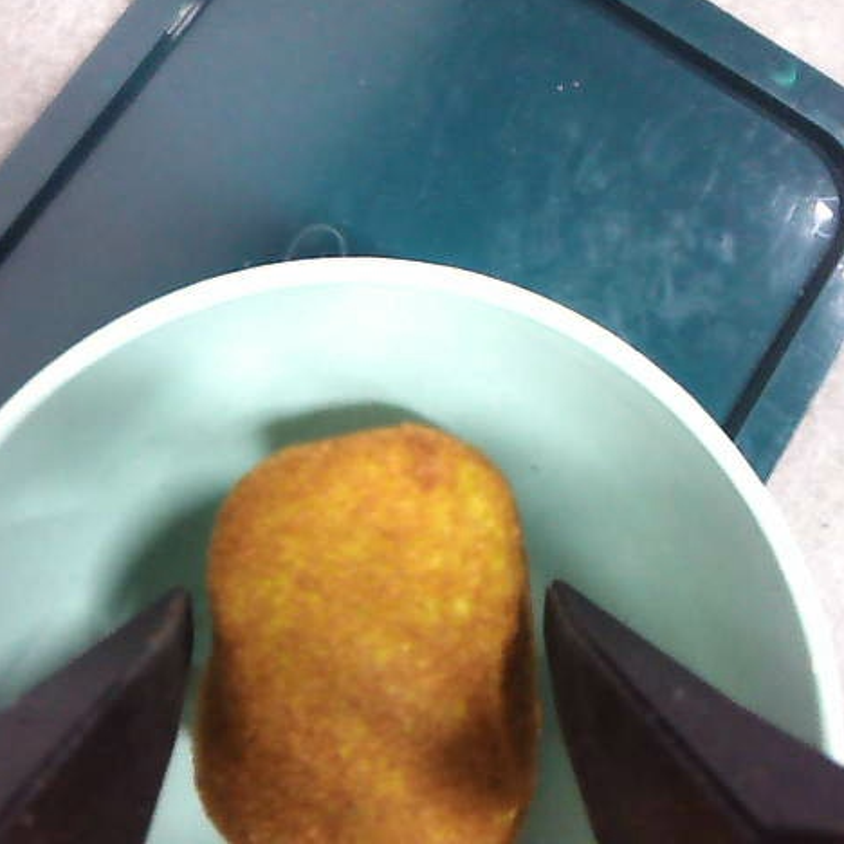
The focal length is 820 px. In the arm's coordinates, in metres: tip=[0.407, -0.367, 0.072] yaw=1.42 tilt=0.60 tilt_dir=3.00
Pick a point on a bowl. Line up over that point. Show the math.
Bowl: at (15, 502)
Where the gripper would land: (377, 609)
Error right in the image ≈ -0.050 m
Error up in the image ≈ 0.015 m
Image right, in the arm's axes = (cos(yaw), sin(yaw)) = (cos(1.42), sin(1.42)) = (0.150, 0.989)
Image up, in the arm's axes = (-sin(yaw), cos(yaw)) = (-0.989, 0.150)
Move = error right × image right + error up × image up = -0.050 × (0.150, 0.989) + 0.015 × (-0.989, 0.150) = (-0.022, -0.047) m
New position = tip + move = (0.407, -0.367) + (-0.022, -0.047) = (0.385, -0.414) m
Length of the move = √((-0.022)² + (-0.047)²) = 0.052 m
Lined up already (within 0.02 m)? 0.052 ≥ 0.02, so no
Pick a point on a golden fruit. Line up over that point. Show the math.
Golden fruit: at (366, 700)
Where the gripper would land: (377, 609)
Error right in the image ≈ -0.001 m
Error up in the image ≈ -0.012 m
Image right, in the arm's axes = (cos(yaw), sin(yaw)) = (cos(1.42), sin(1.42)) = (0.150, 0.989)
Image up, in the arm's axes = (-sin(yaw), cos(yaw)) = (-0.989, 0.150)
Move = error right × image right + error up × image up = -0.001 × (0.150, 0.989) + (-0.012) × (-0.989, 0.150) = (0.012, -0.003) m
New position = tip + move = (0.407, -0.367) + (0.012, -0.003) = (0.419, -0.370) m
Length of the move = √(0.012² + (-0.003)²) = 0.012 m
Lined up already (within 0.02 m)? 0.012 < 0.02, so yes
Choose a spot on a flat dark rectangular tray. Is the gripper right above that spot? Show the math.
Flat dark rectangular tray: at (502, 141)
Where the gripper would land: (377, 609)
Error right in the image ≈ 0.027 m
Error up in the image ≈ 0.100 m
Image right, in the arm's axes = (cos(yaw), sin(yaw)) = (cos(1.42), sin(1.42)) = (0.150, 0.989)
Image up, in the arm's axes = (-sin(yaw), cos(yaw)) = (-0.989, 0.150)
Move = error right × image right + error up × image up = 0.027 × (0.150, 0.989) + 0.100 × (-0.989, 0.150) = (-0.095, 0.042) m
New position = tip + move = (0.407, -0.367) + (-0.095, 0.042) = (0.312, -0.325) m
Length of the move = √((-0.095)² + 0.042²) = 0.104 m
Lined up (within 0.02 m)? 0.104 ≥ 0.02, so no
